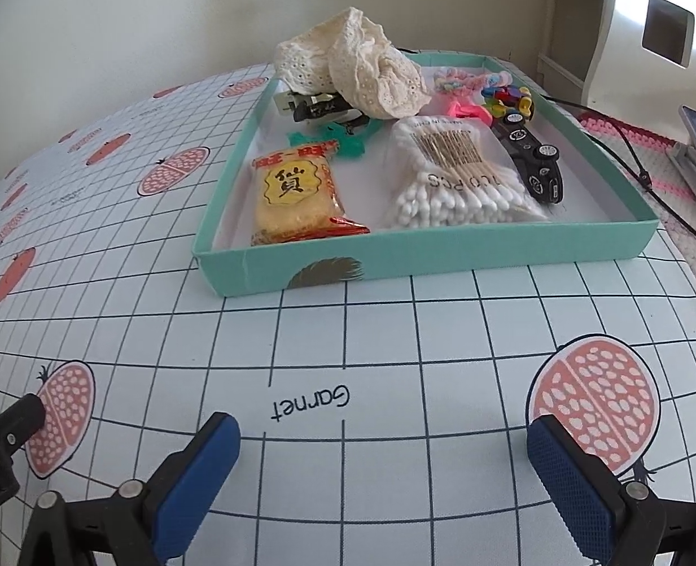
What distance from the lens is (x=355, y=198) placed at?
19.9cm

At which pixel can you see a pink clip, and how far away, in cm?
(468,110), 21.5 cm

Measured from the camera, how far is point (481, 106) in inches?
8.59

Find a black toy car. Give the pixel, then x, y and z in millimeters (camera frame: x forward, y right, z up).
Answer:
(533, 153), at (170, 104, 77)

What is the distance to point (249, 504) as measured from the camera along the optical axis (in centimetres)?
10.4

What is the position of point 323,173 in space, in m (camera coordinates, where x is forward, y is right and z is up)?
(0.170, -0.013, 0.056)

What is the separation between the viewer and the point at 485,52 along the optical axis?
48.0 centimetres

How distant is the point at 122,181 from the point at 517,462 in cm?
37.3

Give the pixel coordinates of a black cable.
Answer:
(644,179)

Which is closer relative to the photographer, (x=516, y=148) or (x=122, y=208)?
(x=516, y=148)

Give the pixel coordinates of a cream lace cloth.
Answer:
(358, 62)

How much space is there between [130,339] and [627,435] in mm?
242

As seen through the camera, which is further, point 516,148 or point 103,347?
point 516,148

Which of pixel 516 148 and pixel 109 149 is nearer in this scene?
pixel 516 148

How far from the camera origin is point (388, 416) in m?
0.122

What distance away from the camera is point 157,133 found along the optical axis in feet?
1.129

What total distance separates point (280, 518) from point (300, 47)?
0.260 metres

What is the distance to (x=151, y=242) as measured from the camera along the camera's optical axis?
0.676ft

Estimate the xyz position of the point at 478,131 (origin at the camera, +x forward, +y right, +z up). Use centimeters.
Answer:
(17.3, 7.1, 8.7)

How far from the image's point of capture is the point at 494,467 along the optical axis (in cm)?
10.3

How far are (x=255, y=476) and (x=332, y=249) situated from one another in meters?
0.093

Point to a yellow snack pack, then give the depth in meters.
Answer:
(296,198), 0.157 meters

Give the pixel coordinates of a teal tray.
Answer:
(420,255)
